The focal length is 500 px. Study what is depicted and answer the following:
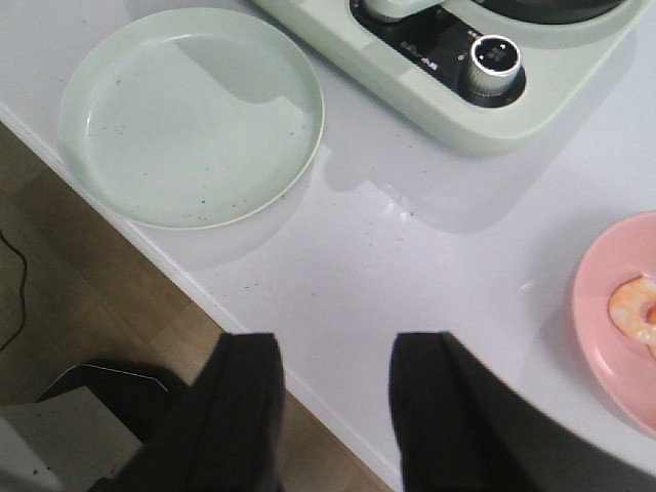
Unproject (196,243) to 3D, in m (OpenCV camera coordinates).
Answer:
(-0.087, 0.006, 0.343)

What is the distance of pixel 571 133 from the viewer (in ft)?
1.28

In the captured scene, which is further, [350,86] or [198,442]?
[350,86]

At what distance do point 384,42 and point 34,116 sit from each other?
0.26 metres

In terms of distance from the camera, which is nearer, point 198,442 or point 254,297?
point 198,442

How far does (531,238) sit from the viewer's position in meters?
0.36

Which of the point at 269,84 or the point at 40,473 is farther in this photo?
the point at 40,473

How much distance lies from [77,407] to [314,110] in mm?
742

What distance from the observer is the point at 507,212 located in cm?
36.4

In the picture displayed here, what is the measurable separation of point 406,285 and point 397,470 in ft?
0.37

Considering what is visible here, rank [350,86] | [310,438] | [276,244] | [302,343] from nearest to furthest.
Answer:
1. [302,343]
2. [276,244]
3. [350,86]
4. [310,438]

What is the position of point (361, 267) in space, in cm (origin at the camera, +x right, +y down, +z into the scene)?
(2.5, 2.2, 34.3)

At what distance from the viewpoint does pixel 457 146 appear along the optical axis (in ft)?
1.12

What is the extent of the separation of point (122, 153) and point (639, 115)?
0.39m

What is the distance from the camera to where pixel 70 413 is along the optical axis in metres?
0.83

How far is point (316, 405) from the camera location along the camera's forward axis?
31.0 centimetres

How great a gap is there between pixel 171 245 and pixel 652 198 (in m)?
0.35

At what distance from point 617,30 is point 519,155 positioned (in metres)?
0.10

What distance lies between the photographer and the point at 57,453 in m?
0.73

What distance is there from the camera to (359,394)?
31.2cm

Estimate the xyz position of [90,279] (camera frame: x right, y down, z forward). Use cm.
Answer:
(-52.5, 10.1, 114.1)

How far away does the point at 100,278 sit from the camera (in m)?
1.14

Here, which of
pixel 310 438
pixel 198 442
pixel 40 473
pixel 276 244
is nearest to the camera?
pixel 198 442
